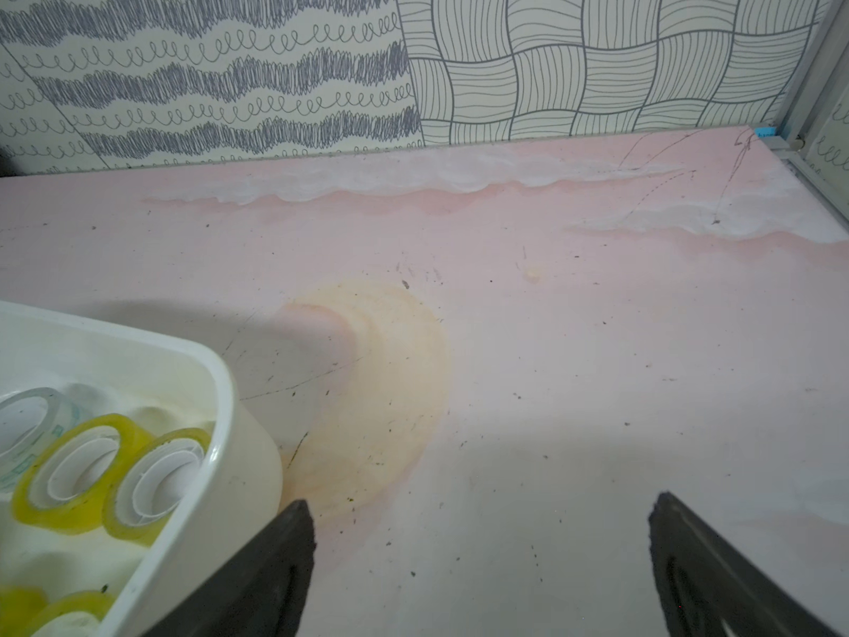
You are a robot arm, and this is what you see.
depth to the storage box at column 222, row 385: 5.4 in
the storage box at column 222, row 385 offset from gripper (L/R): 3.9 in to the left
